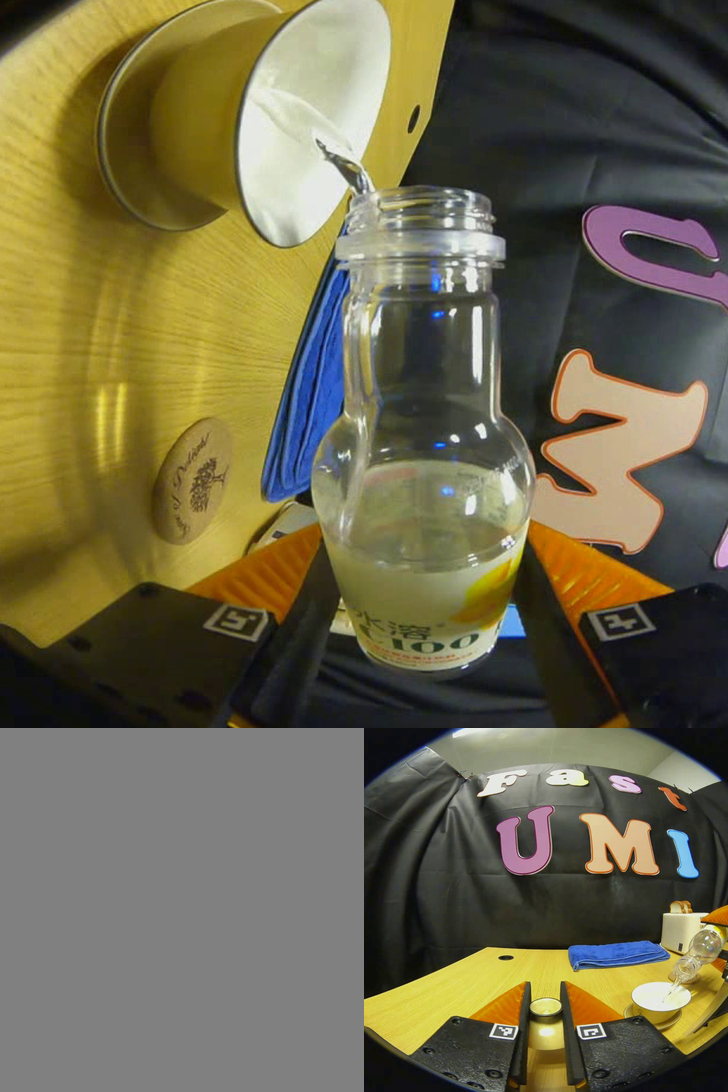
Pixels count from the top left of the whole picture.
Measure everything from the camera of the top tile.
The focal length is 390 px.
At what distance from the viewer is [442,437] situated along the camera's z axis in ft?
0.265

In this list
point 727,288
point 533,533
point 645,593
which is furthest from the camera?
point 727,288

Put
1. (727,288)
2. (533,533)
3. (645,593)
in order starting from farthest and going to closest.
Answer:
(727,288) > (533,533) > (645,593)

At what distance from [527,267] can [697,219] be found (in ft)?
1.231

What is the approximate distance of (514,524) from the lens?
7.9 centimetres

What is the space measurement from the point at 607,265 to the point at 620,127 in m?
0.364

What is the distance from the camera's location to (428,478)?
0.079m

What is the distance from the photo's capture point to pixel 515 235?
21.50 inches

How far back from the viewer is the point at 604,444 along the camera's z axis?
1.601 feet

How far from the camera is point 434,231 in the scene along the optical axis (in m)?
0.072

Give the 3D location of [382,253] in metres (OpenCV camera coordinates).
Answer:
(0.003, -0.027, 0.077)

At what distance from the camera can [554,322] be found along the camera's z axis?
1.716 feet

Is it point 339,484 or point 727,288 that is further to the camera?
point 727,288

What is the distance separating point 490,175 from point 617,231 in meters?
0.250

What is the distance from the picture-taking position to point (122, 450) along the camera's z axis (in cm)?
14.3

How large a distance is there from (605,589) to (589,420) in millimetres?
514

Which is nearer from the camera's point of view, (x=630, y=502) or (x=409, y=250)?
(x=409, y=250)

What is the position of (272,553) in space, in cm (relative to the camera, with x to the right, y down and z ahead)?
(-3.2, 6.8, 10.5)

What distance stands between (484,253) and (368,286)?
27mm

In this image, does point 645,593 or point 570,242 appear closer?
point 645,593

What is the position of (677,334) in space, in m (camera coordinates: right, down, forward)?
(0.532, -0.055, 0.480)

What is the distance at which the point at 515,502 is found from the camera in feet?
0.262
